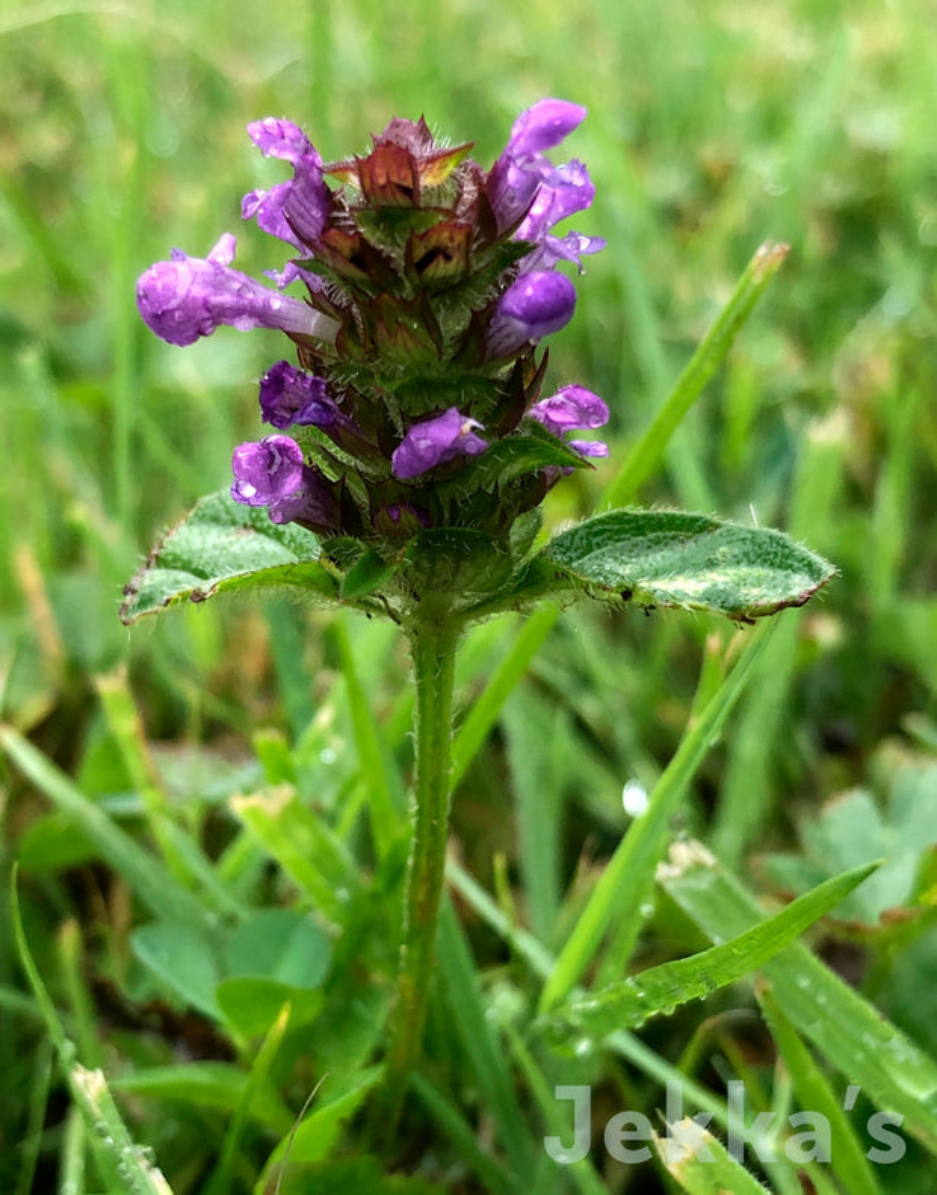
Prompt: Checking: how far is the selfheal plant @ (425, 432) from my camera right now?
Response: 4.1 inches

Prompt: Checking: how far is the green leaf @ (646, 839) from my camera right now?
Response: 5.2 inches

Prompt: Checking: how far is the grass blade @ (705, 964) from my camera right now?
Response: 4.6 inches

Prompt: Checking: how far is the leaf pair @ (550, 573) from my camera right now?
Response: 4.5 inches

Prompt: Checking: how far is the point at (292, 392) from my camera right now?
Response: 4.5 inches

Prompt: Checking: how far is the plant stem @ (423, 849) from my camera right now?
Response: 4.8 inches

